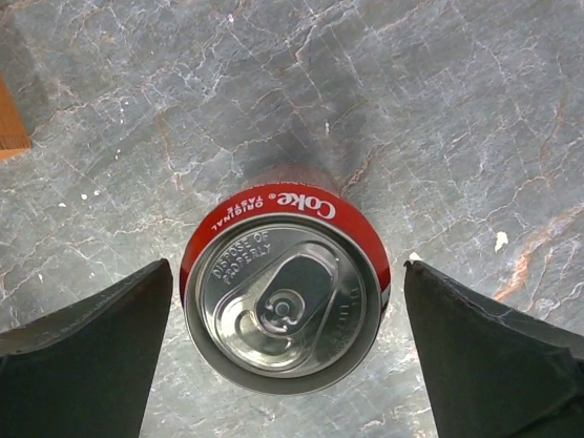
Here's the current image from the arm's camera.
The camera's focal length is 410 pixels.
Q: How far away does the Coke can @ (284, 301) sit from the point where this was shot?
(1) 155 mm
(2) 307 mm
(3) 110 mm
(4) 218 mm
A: 3
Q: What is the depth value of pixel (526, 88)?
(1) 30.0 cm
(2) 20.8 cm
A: 2
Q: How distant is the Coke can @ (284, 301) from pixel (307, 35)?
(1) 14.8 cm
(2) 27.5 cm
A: 1
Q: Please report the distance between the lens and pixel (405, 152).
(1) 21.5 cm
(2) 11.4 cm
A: 1
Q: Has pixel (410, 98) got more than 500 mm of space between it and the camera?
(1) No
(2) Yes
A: 1
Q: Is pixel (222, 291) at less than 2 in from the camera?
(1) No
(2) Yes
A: 1
